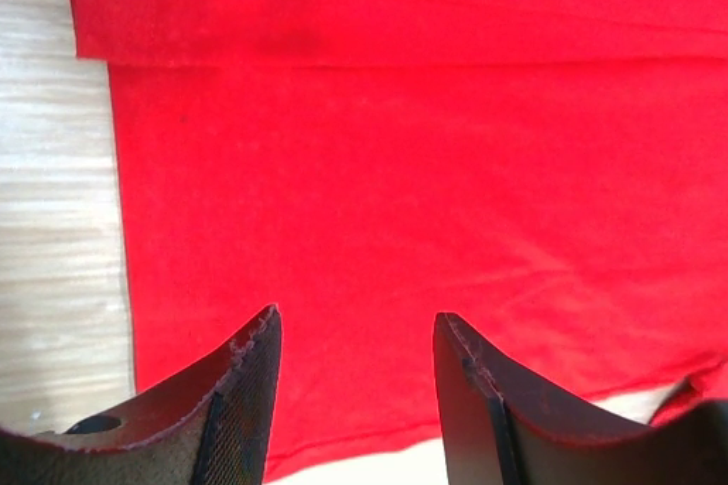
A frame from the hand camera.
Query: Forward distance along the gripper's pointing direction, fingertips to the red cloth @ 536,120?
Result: The red cloth @ 536,120 is 11.1 centimeters ahead.
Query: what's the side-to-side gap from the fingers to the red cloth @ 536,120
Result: 7.4 centimeters right to line up with the red cloth @ 536,120.
